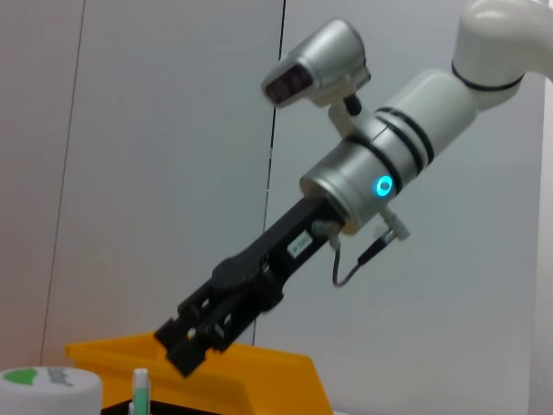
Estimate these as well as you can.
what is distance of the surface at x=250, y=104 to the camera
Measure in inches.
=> Approximately 33.6 inches.
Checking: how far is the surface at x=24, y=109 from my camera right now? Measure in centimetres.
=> It's roughly 51.4 centimetres from the lens.
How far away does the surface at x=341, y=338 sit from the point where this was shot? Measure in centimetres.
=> Looks like 82.7 centimetres.
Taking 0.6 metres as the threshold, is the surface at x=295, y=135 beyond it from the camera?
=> yes
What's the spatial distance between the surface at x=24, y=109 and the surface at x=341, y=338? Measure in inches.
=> My estimate is 21.1 inches.
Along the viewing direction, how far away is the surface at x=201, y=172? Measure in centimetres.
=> 74.9 centimetres.
